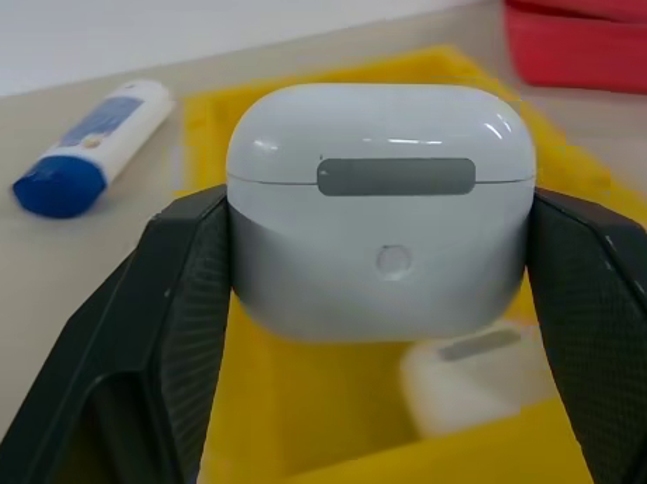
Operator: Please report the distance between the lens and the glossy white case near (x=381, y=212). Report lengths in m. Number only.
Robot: 0.086
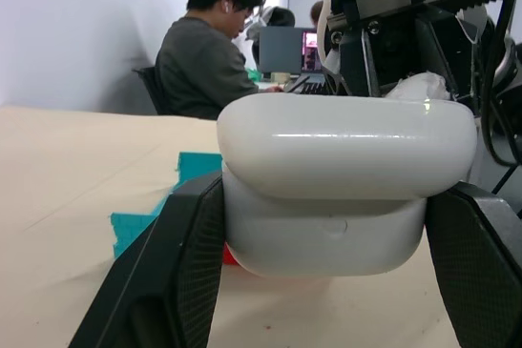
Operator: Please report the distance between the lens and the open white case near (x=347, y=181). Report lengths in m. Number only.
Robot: 0.077
